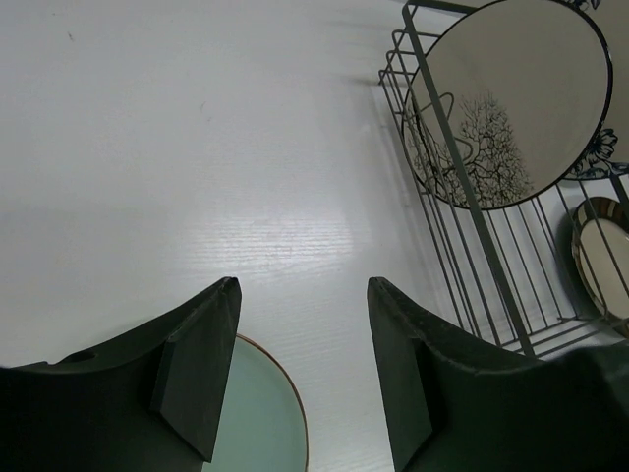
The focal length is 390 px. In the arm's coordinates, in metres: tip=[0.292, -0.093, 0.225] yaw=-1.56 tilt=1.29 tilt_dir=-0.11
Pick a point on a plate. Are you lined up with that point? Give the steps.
Plate: at (262, 432)
Spot straight below the gripper: (218, 343)
Error right in the picture ≈ 0.042 m
Error up in the picture ≈ -0.070 m
Picture right, in the arm's axes = (cos(yaw), sin(yaw)) = (cos(-1.56), sin(-1.56)) = (0.011, -1.000)
Picture up, in the arm's axes = (-sin(yaw), cos(yaw)) = (1.000, 0.011)
Move = error right × picture right + error up × picture up = 0.042 × (0.011, -1.000) + (-0.070) × (1.000, 0.011) = (-0.070, -0.043) m
Goal = tip + move = (0.292, -0.093) + (-0.070, -0.043) = (0.222, -0.136) m
Distance to move = √((-0.070)² + (-0.043)²) = 0.082 m
Lined up (within 0.02 m)? 0.082 ≥ 0.02, so no
